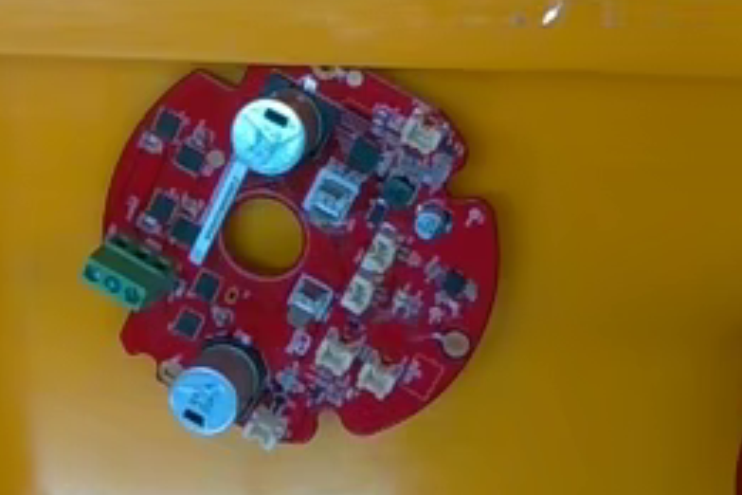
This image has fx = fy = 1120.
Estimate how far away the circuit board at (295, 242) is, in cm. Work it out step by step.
Physical span ≈ 9.1 cm
Edge pixels: (131, 136), (467, 354)
Span in the image = √((467 - 131)² + (354 - 136)²) = 401 px
Distance = focal length · physical span / span in the image = 1120 · 9.1 / 401 = 25.4 cm
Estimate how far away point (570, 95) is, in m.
0.254
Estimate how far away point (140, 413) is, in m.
0.277
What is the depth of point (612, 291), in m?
0.271
